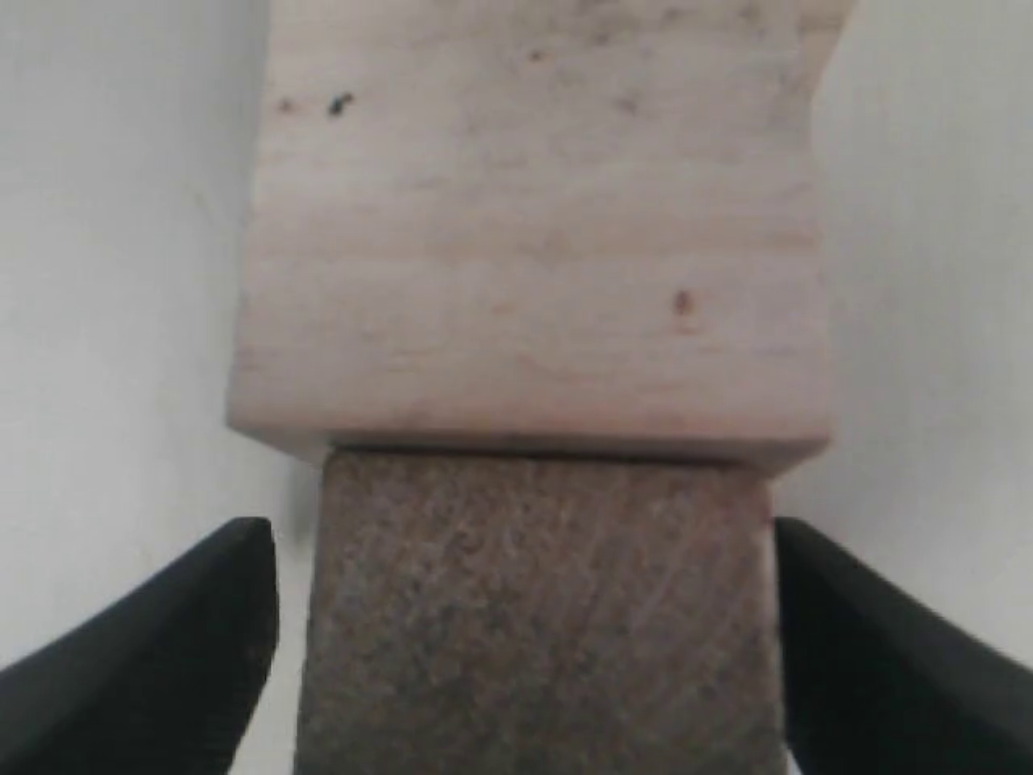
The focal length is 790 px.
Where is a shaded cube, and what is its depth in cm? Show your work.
Location: (533, 630)
Edges: (310, 612), (777, 612)
Size in pixels = 777 - 310 = 467 px
True size ≈ 4.2 cm
Depth = focal length × true size / size in pixels = 790 × 4.2 / 467 = 7.1 cm
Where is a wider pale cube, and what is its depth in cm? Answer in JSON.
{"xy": [533, 242], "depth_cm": 7.4}
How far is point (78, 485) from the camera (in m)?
0.14
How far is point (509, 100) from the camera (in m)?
0.08
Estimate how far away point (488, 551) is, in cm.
7.3
